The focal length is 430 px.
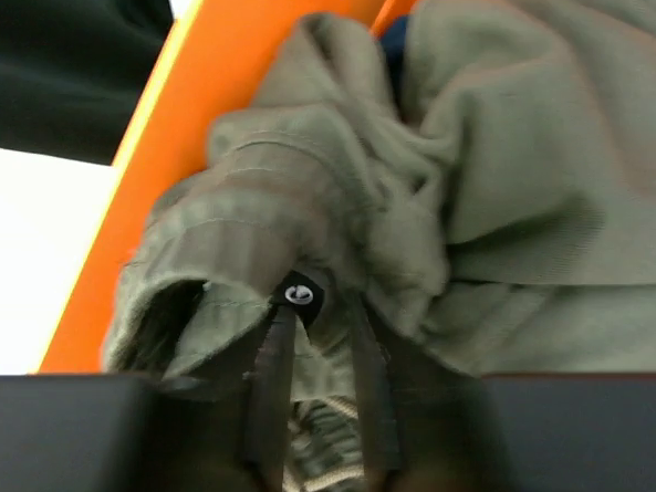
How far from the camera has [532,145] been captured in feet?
0.421

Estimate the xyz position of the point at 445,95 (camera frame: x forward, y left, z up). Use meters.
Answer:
(0.134, -0.036, 0.047)

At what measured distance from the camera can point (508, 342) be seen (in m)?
0.139

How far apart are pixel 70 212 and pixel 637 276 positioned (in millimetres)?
399

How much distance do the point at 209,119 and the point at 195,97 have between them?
0.011m

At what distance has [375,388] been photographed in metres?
0.076

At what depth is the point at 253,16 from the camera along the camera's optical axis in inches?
5.55

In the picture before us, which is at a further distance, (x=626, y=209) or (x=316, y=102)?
(x=316, y=102)

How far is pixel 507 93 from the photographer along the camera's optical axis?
12.6 cm

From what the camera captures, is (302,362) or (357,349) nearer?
(357,349)

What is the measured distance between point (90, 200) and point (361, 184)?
1.008 feet

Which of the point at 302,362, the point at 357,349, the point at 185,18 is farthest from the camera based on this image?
the point at 302,362

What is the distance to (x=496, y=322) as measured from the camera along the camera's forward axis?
14.1 centimetres

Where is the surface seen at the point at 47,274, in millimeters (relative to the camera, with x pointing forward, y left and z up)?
(384, 252, -26)

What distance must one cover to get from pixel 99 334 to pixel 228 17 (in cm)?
12.8

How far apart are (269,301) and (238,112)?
0.068 meters

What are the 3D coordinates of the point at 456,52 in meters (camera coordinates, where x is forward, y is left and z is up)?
(0.141, -0.042, 0.064)

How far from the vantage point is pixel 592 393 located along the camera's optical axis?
1.32 inches

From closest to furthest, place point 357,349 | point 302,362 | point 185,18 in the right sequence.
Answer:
1. point 357,349
2. point 185,18
3. point 302,362

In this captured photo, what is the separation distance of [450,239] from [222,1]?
104 millimetres

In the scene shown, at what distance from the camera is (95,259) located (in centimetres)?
14.9

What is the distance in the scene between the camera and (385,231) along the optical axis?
13.8 centimetres

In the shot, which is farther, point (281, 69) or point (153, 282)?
point (281, 69)
